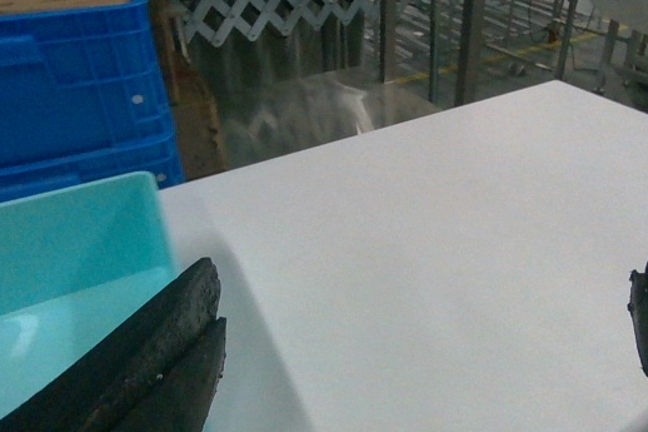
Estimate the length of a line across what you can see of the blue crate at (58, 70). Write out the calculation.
Physical span ≈ 16.2 cm
Edges: (46, 11), (75, 153)
Span in the image = √((75 − 46)² + (153 − 11)²) = 145 px
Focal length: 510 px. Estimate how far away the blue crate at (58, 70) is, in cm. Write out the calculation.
Depth = focal length × physical span ÷ span in the image = 510 × 16.2 ÷ 145 = 57.0 cm
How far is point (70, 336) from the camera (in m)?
0.408
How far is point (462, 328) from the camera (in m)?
0.432
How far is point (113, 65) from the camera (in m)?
0.561
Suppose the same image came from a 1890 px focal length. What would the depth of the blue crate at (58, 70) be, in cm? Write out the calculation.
Depth = focal length × physical span ÷ span in the image = 1890 × 16.2 ÷ 145 = 211.2 cm
